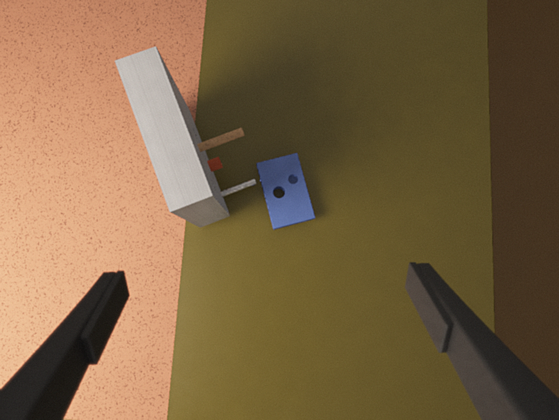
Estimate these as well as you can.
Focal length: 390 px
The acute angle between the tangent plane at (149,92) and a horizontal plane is 0°.
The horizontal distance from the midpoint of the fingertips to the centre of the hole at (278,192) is 90 mm.
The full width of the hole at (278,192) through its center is 15 mm.
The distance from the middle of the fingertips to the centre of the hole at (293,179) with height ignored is 109 mm.
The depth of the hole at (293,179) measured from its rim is 8 mm.
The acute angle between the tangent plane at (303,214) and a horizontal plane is 0°.
